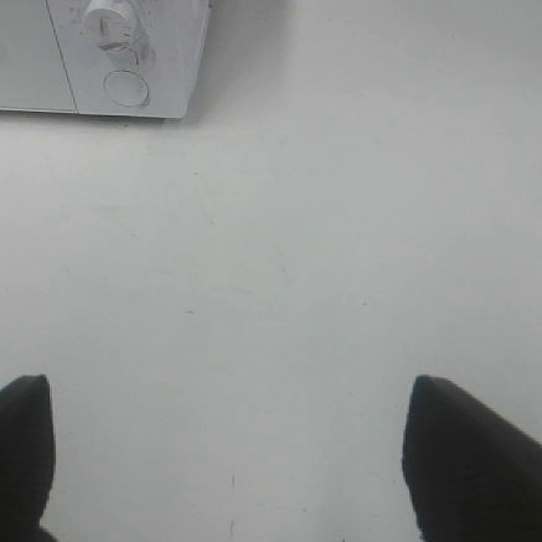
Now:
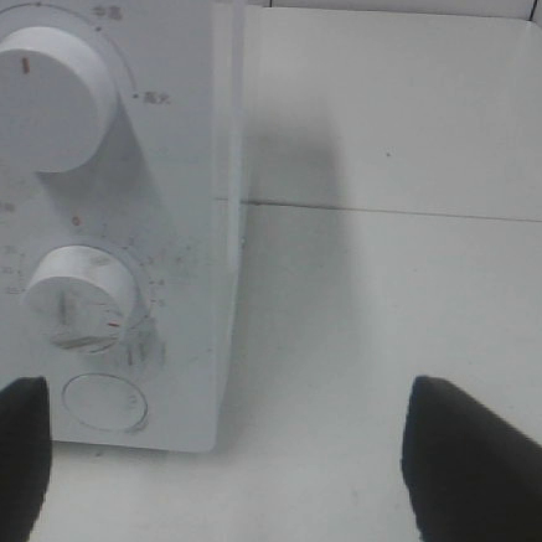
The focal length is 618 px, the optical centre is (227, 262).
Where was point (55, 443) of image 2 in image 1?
[101, 117]
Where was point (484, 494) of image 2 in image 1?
on the gripper
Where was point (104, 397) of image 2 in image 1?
[126, 85]
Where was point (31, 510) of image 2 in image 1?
on the gripper
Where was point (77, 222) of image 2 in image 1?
out of view
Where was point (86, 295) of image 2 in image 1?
[112, 19]
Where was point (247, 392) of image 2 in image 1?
[209, 95]
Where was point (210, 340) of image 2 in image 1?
[177, 47]
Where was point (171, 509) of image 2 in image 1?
[166, 148]
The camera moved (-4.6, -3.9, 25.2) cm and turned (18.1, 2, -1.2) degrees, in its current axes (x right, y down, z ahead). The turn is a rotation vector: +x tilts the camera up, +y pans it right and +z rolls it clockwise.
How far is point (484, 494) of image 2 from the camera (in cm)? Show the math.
In image 1: it moves with the camera, so can't triangulate
Depth by eye ≈ 9.0 cm
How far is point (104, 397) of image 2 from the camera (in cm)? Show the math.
In image 1: (126, 85)
Lens distortion: small
Without the rotation = (126, 85) rotated by (-18.1, -2, 1.2) degrees = (110, 282)
Shift in y = 282 - 397 = -115 px
Pixels from centre = 282 - 262 = 20 px
Depth = (focal length × move down - pixels from centre × move ahead) / shift = (618 × (-3.9) - 20 × 25.2) / (-115) = (-2410.2 - 504) / (-115) = -2914.2 / (-115) = 25.3 cm
